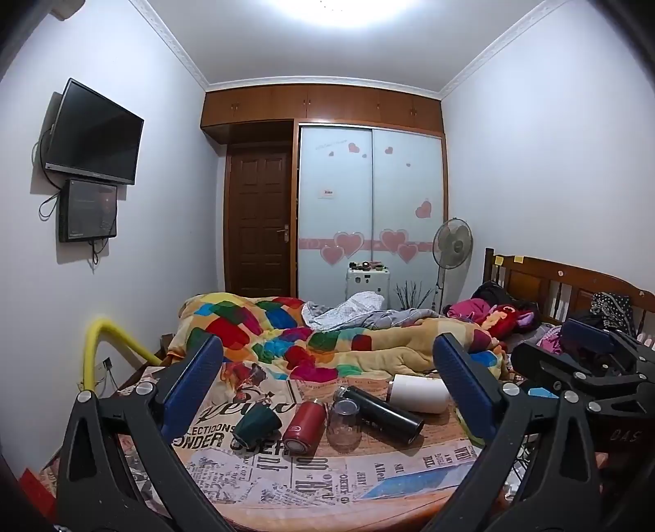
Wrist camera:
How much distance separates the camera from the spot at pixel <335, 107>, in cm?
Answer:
210.3 cm.
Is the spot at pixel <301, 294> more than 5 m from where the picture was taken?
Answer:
No.
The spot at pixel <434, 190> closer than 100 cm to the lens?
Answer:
No.
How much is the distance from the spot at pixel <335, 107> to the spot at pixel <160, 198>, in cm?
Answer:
177.9 cm.
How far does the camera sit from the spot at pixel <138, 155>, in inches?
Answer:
46.8 in.
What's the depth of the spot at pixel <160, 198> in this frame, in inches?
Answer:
61.5 in.
